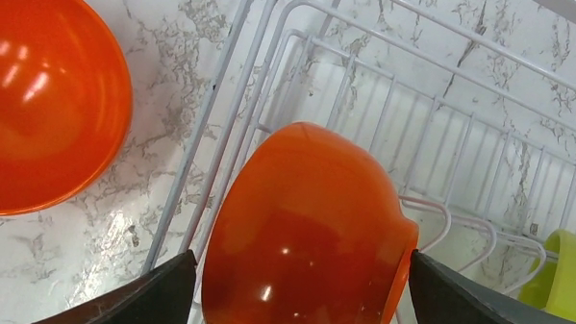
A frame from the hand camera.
**How far left or right of the fingertips is the glossy lime-green bowl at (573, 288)?**
Roughly 12.4 centimetres to the right.

**Give the depth of the glossy lime-green bowl relative to the camera.**
17.0 centimetres from the camera.

